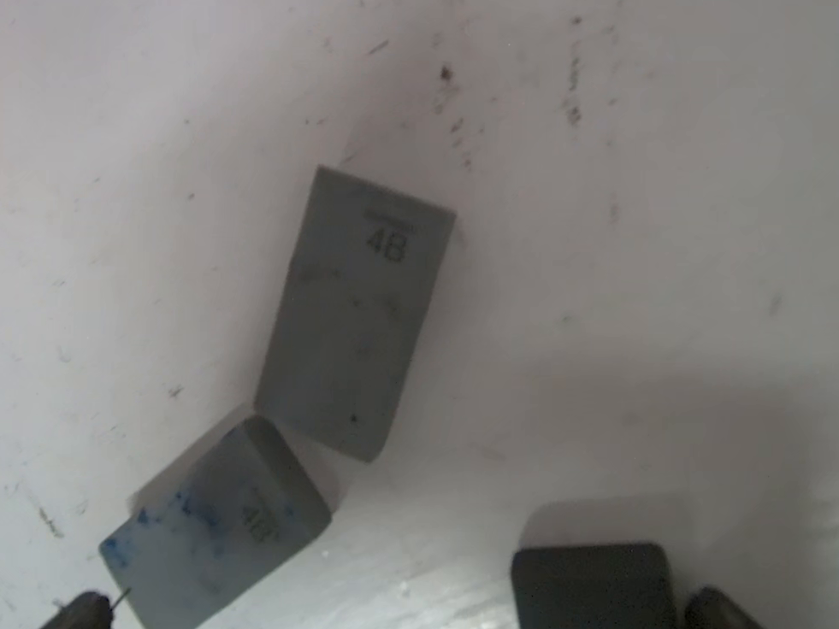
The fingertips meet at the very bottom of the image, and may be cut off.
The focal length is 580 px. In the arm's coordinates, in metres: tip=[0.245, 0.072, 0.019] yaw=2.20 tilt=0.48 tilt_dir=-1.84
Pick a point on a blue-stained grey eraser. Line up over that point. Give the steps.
Blue-stained grey eraser: pixel (193, 550)
Where the gripper would land: (428, 567)
Error right in the image ≈ -0.045 m
Error up in the image ≈ 0.001 m
Image right, in the arm's axes = (cos(yaw), sin(yaw)) = (cos(2.20), sin(2.20)) = (-0.589, 0.808)
Image up, in the arm's axes = (-sin(yaw), cos(yaw)) = (-0.808, -0.589)
Move = error right * image right + error up * image up = -0.045 * (-0.589, 0.808) + 0.001 * (-0.808, -0.589) = (0.026, -0.037) m
Target = tip + move = (0.245, 0.072) + (0.026, -0.037) = (0.271, 0.035) m
Length of the move = sqrt(0.026^2 + (-0.037)^2) = 0.045 m
Lined up before the move (within 0.02 m)? 0.045 >= 0.02, so no
